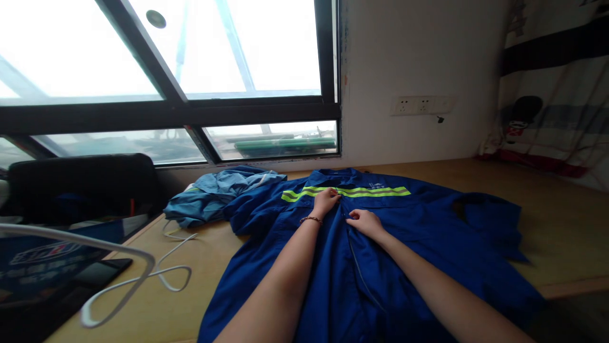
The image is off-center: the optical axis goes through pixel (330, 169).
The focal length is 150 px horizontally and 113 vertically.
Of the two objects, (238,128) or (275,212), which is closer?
(275,212)

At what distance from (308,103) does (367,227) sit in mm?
593

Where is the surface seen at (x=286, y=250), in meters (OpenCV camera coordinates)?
(-0.078, 0.191, 0.263)

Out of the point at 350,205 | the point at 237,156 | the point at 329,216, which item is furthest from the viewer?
the point at 237,156

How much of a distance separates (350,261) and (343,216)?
0.14 m

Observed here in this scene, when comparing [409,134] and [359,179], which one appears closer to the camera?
[359,179]

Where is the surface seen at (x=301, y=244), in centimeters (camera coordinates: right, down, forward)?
(-5.3, 18.3, 27.2)

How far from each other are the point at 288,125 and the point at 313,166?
2.409ft

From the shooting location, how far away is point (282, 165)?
2.281ft

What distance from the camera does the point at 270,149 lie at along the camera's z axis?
694 mm

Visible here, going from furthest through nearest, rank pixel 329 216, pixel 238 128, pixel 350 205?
1. pixel 238 128
2. pixel 350 205
3. pixel 329 216

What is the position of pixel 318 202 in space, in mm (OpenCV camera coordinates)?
(-32, 125, 424)

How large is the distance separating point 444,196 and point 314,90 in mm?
682

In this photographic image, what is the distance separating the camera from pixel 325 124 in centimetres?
112.5

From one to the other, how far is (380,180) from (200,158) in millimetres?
856

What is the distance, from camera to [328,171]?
0.67 meters

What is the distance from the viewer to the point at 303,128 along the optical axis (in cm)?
124.2

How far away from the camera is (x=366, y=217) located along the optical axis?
353 mm

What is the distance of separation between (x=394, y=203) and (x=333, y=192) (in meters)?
0.20

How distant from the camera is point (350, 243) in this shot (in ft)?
1.12

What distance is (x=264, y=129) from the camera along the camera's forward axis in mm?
1250

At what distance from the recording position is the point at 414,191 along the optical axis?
511 millimetres

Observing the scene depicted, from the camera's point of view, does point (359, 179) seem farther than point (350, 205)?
Yes
